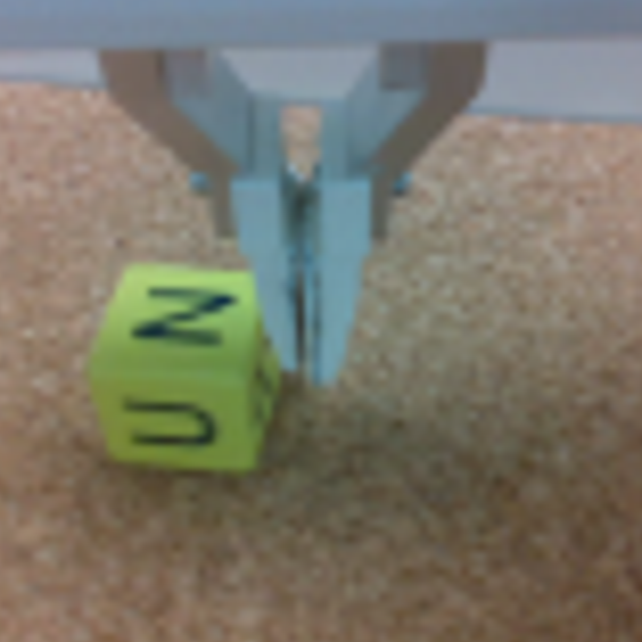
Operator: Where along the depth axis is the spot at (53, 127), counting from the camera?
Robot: It's roughly 294 millimetres from the lens.
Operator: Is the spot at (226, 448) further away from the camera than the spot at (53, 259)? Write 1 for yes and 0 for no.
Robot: 0
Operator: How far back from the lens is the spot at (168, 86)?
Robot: It's roughly 120 millimetres from the lens.
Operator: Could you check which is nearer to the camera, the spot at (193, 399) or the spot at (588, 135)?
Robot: The closer one is the spot at (193, 399).
